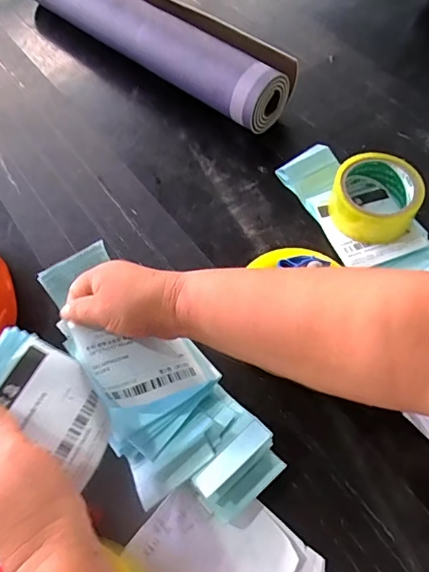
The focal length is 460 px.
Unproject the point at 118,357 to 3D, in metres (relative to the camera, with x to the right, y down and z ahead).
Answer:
(-0.084, 0.061, 0.399)

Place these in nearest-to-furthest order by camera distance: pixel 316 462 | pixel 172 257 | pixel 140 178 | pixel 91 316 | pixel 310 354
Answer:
pixel 310 354
pixel 91 316
pixel 316 462
pixel 172 257
pixel 140 178

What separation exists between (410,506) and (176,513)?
20.7 cm

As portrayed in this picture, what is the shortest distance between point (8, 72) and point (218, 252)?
45.9cm

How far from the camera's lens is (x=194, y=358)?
432 mm

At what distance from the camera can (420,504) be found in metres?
0.402

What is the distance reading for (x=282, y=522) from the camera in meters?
0.391

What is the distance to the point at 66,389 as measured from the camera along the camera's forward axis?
37.5 centimetres

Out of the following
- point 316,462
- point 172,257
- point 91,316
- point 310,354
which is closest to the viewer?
point 310,354

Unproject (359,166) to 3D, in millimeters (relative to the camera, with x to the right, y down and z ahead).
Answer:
(168, -139, 526)

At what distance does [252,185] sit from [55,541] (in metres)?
0.430

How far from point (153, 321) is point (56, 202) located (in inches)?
11.53

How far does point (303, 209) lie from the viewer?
0.554 m

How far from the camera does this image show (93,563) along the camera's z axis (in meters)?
0.287

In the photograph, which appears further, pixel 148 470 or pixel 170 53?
pixel 170 53

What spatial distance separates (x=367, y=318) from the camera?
298 millimetres

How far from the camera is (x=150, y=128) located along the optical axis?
24.53 inches

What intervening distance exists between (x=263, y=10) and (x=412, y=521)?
740mm

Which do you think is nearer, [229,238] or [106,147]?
[229,238]

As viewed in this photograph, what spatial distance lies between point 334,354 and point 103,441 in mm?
199

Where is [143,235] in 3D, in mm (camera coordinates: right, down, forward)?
(-84, -61, 549)

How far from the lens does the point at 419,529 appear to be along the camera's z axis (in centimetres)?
39.4

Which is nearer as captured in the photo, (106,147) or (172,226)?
(172,226)
